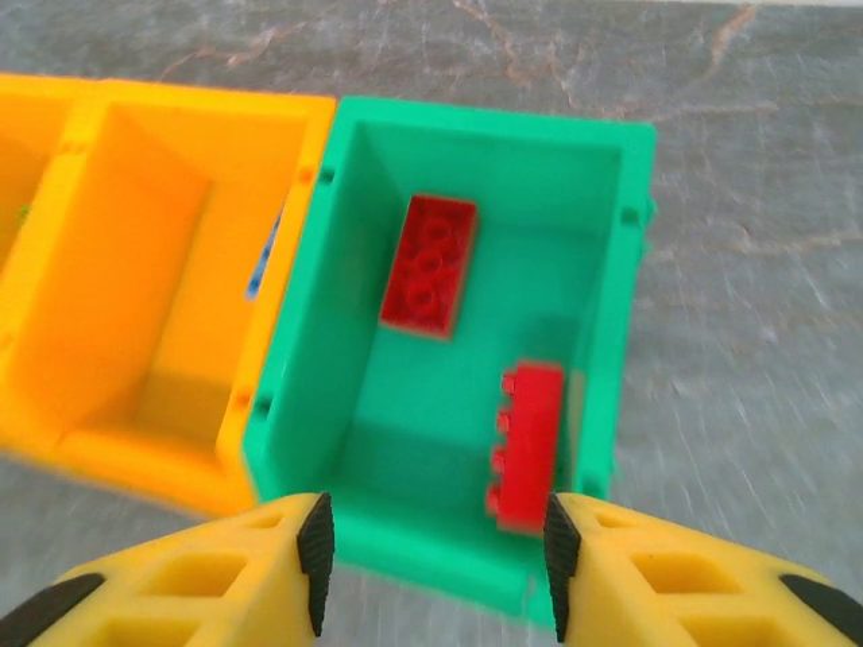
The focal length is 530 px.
Does the red lego seen at (438, 232) measure less than 7 cm in width? Return a boolean. -> True
In the frame, which way do you look from the green container seen at (372, 414) to find the red lego seen at (438, 232): down or up? -> Up.
